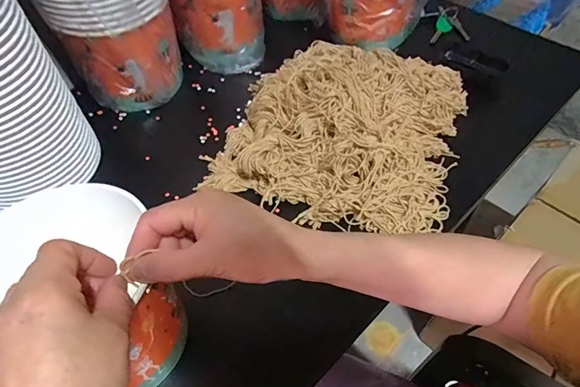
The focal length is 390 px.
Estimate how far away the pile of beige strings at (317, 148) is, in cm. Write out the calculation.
Edges: (205, 157), (446, 199)
Actual size ≈ 32.8 cm
Size in pixels = √((446 − 205)² + (199 − 157)²) = 245 px
Distance from the camera = focal length × actual size / size in pixels = 390 × 32.8 / 245 = 52.2 cm
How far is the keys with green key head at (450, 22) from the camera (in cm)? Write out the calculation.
Edges: (430, 39), (469, 39)
Actual size ≈ 6.8 cm
Size in pixels = 469 − 430 = 39 px
Distance from the camera = focal length × actual size / size in pixels = 390 × 6.8 / 39 = 68.0 cm
